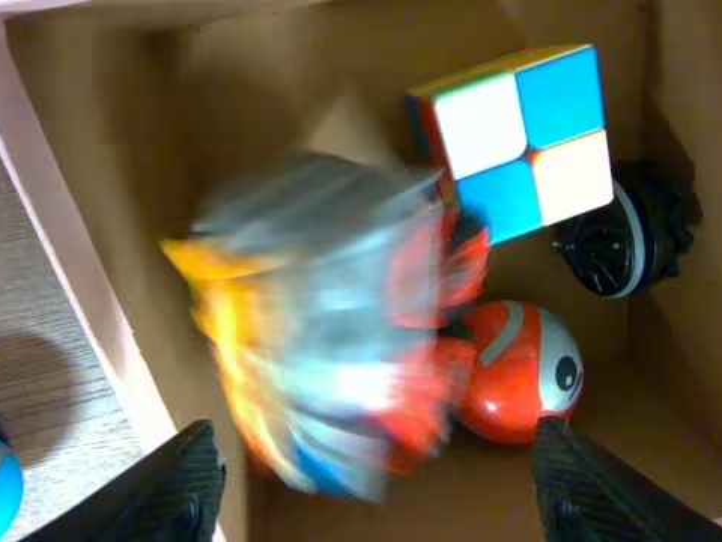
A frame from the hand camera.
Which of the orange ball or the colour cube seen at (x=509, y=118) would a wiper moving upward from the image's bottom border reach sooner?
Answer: the orange ball
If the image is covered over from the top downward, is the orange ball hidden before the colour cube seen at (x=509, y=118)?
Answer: no
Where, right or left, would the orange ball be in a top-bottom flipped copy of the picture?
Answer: right
